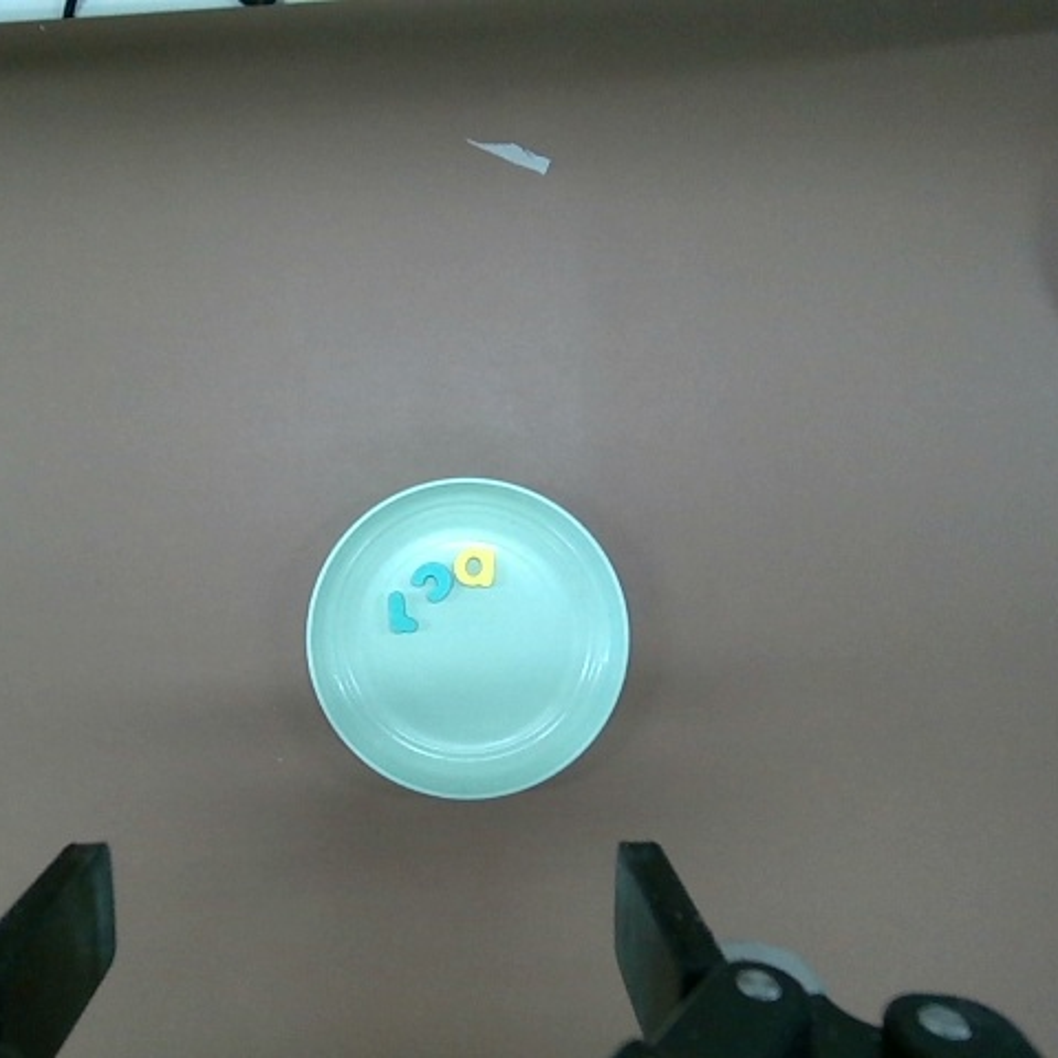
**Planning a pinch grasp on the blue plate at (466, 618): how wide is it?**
197 millimetres

